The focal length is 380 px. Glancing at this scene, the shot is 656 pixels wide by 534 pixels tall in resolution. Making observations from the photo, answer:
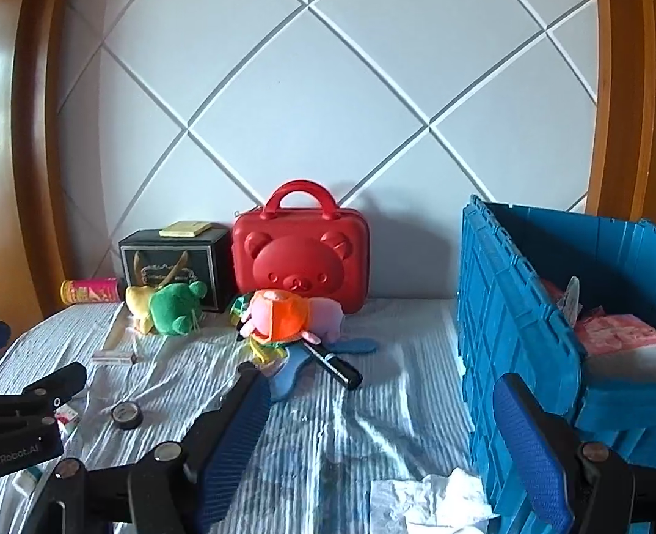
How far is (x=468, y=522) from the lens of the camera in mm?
308

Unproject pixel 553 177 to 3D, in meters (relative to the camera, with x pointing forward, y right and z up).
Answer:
(0.805, 0.560, 0.233)

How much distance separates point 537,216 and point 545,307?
1.578ft

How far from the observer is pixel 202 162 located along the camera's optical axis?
86.9cm

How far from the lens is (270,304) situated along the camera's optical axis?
0.620m

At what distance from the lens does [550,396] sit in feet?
0.607

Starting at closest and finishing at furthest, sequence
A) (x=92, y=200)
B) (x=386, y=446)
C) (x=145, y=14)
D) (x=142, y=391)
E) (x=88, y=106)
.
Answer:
(x=386, y=446), (x=142, y=391), (x=145, y=14), (x=88, y=106), (x=92, y=200)

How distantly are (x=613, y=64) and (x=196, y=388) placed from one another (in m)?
1.109

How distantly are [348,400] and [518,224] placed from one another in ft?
1.468

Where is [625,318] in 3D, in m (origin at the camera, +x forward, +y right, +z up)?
(0.268, 0.276, -0.048)

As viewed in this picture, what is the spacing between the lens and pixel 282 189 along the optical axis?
0.767 metres

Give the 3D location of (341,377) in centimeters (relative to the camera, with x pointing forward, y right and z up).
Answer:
(60.1, 2.0, -18.2)

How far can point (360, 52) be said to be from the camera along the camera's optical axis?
0.750m

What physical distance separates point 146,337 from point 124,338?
0.190 ft

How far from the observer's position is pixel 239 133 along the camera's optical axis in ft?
2.748

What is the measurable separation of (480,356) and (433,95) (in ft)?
2.075

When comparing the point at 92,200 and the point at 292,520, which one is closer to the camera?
the point at 292,520

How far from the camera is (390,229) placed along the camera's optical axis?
0.892 meters

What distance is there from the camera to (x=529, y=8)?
65.7 centimetres

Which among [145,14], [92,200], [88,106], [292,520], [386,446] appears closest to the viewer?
[292,520]

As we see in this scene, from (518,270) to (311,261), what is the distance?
48.5cm

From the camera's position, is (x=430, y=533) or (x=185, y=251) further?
(x=185, y=251)

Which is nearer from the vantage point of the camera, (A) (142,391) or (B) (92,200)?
(A) (142,391)
